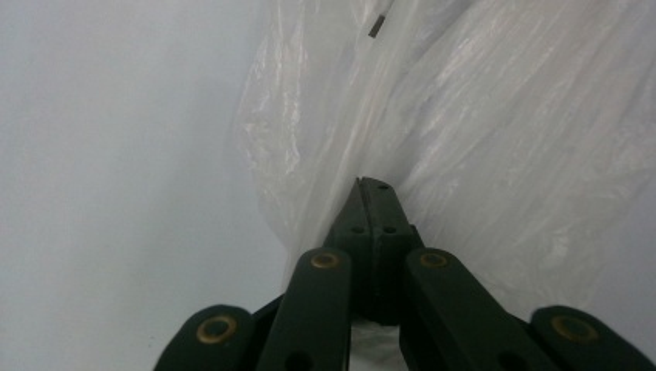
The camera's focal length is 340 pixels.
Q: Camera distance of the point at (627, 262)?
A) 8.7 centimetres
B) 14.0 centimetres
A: A) 8.7 centimetres
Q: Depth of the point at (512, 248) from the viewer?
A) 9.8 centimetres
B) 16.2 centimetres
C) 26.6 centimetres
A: A) 9.8 centimetres
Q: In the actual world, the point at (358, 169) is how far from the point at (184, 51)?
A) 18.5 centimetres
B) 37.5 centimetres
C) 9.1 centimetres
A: C) 9.1 centimetres
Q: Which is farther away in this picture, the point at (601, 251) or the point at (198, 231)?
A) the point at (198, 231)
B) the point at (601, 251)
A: A) the point at (198, 231)
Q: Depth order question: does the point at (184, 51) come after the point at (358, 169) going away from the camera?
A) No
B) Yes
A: B) Yes
